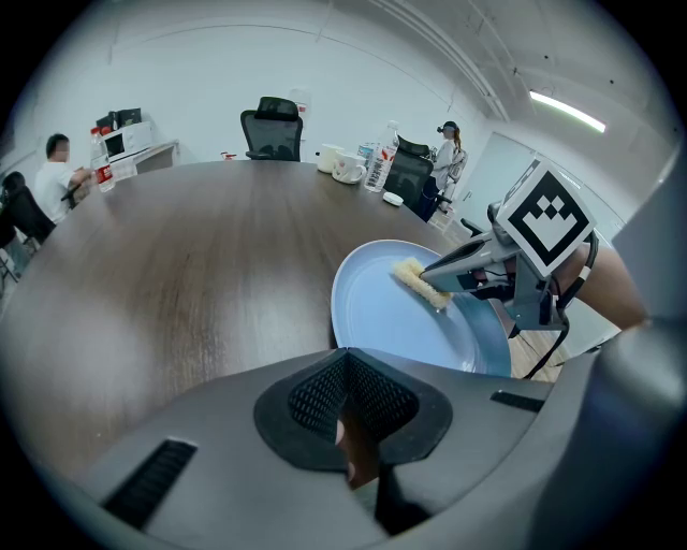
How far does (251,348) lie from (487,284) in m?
0.24

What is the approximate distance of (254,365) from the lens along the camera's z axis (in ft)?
0.39

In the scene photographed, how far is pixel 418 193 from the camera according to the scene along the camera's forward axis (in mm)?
1563

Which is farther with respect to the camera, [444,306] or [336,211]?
[336,211]

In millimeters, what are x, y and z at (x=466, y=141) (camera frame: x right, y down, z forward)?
(2789, -3019, 2629)

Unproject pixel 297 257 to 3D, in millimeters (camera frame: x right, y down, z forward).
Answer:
(-66, -20, 219)

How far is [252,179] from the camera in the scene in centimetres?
37.3

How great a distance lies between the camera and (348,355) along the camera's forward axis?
0.10 metres

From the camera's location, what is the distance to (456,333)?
19.1 cm

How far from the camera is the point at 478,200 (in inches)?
122.97

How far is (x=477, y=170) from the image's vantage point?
3.01 meters

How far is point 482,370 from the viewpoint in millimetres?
153

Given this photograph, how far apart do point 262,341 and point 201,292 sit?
92 mm

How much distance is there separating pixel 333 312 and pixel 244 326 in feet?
0.29

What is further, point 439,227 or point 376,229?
point 439,227

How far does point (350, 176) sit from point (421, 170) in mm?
1451

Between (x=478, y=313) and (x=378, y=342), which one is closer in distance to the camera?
(x=378, y=342)

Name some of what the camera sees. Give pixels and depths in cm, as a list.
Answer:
- sponge (418, 280): 21.0 cm
